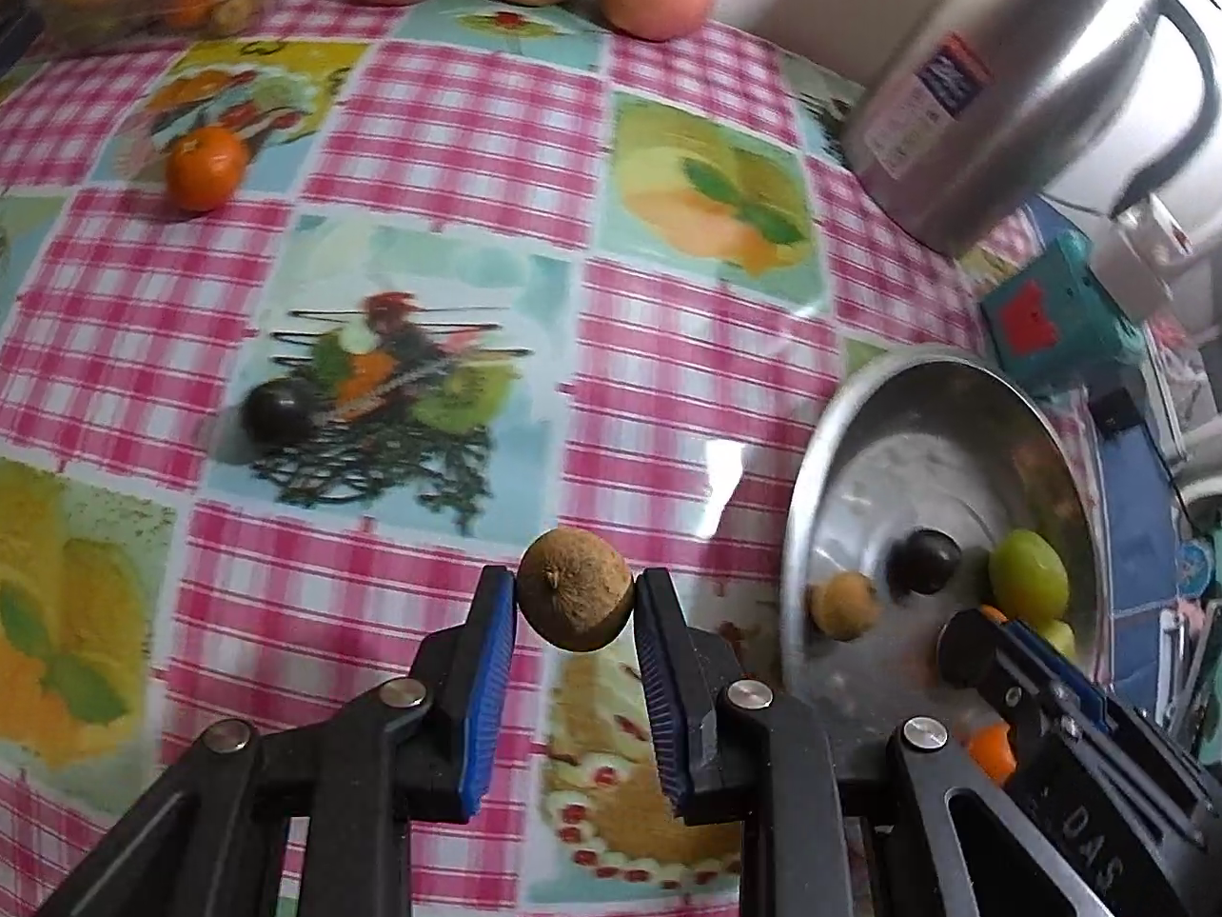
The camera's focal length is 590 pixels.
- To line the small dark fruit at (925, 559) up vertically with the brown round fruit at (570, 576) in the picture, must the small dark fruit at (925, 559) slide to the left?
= yes
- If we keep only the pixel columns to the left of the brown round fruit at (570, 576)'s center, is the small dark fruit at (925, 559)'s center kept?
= no
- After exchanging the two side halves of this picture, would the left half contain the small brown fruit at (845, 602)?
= yes
